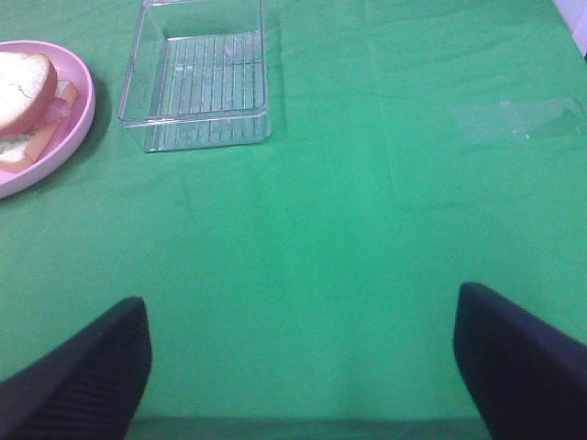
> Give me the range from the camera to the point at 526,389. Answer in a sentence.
The camera's distance to the point at 526,389 comes out to 8.9 cm.
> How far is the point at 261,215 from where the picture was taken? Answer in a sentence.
Along the camera's viewing axis, the point at 261,215 is 39.0 cm out.
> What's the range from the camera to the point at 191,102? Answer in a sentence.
From where the picture was taken, the point at 191,102 is about 47.1 cm away.
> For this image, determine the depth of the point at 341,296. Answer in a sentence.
Along the camera's viewing axis, the point at 341,296 is 34.6 cm out.
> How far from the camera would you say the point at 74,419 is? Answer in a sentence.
The camera is separated from the point at 74,419 by 8.3 cm.
